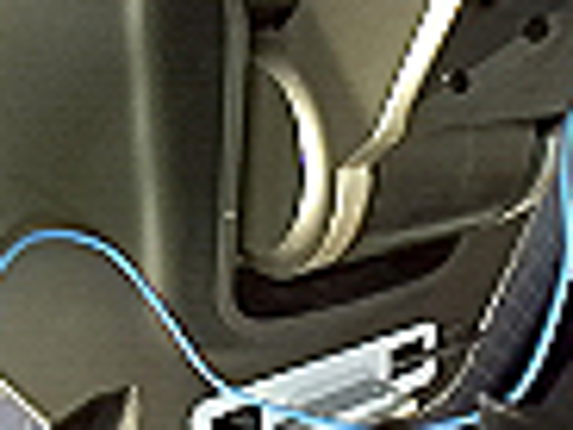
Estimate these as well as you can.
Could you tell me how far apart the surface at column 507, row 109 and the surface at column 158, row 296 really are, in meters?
0.196 meters

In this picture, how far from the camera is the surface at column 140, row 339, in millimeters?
303 millimeters

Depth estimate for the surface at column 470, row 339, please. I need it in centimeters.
48.4 centimeters

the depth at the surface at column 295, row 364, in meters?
0.379 meters

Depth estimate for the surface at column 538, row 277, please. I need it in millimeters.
1267 millimeters

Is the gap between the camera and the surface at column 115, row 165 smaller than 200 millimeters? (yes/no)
no

